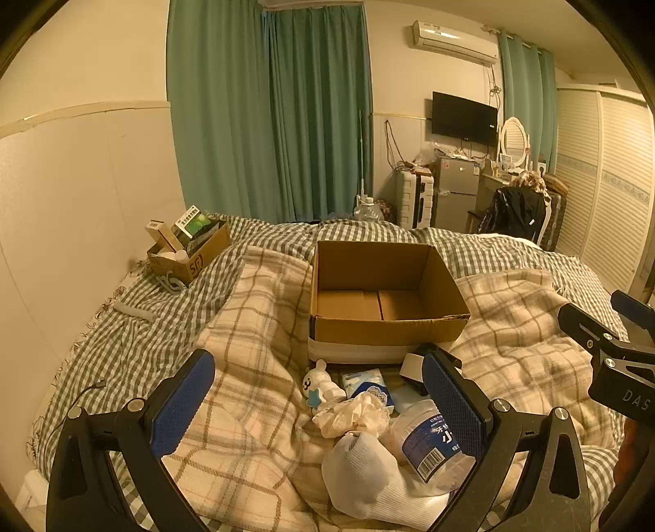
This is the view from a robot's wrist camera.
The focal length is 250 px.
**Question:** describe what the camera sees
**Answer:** A bedroom with a checkered bed holding cardboard boxes and a small pile of assorted items, with black gripper jaws in the foreground.

**Question:** Is the point at x=464, y=221 set back farther from the camera than the point located at x=354, y=413?
**Answer:** Yes

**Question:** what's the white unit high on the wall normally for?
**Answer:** cooling or heating the room

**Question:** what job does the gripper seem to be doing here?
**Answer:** Looks like it's packing the loose items on the bed into the open box.

**Question:** what depth is the open cardboard box located at x=385, y=295 at
**Answer:** 47.6 cm from the camera.

**Question:** How far is the point located at x=369, y=479 from the point located at x=354, y=413?
**Answer:** Roughly 8.1 cm.

